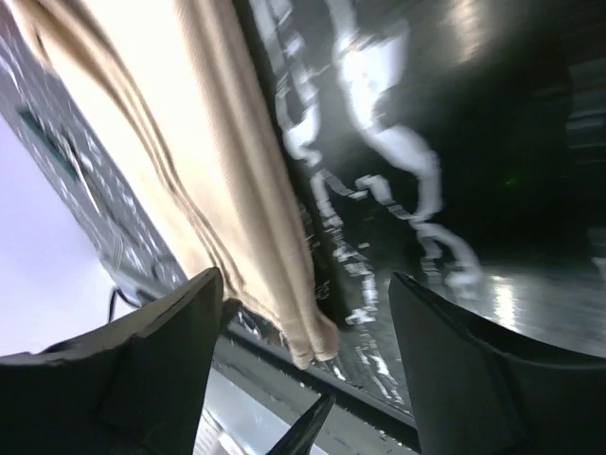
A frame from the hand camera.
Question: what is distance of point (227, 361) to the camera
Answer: 46.5 centimetres.

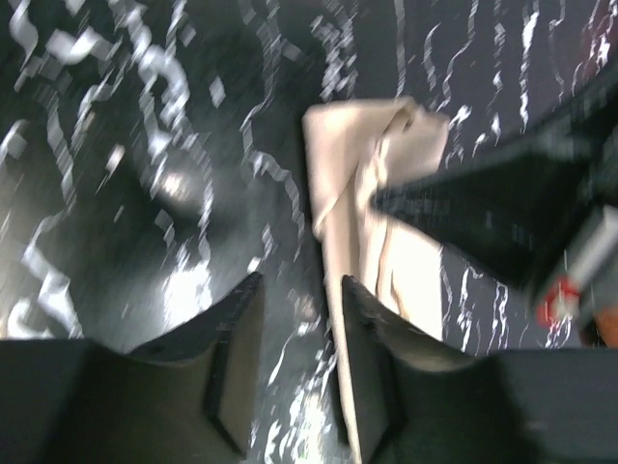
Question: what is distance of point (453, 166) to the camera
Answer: 16.5 centimetres.

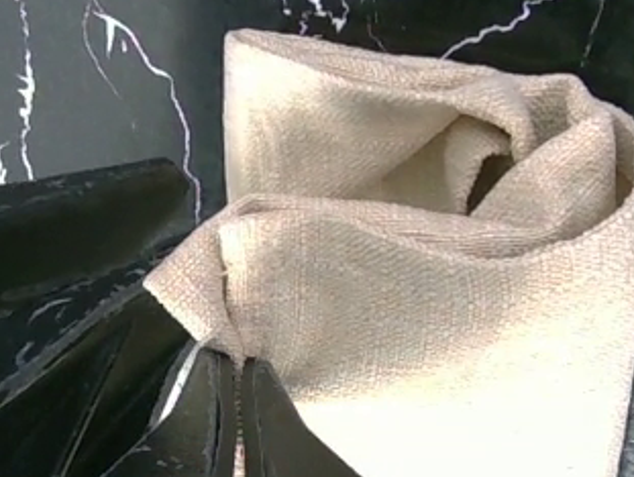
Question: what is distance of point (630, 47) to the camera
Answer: 14.7 centimetres.

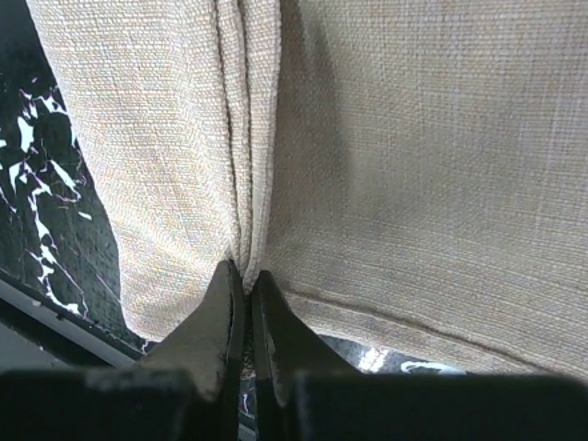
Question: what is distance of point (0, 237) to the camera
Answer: 22.4 centimetres.

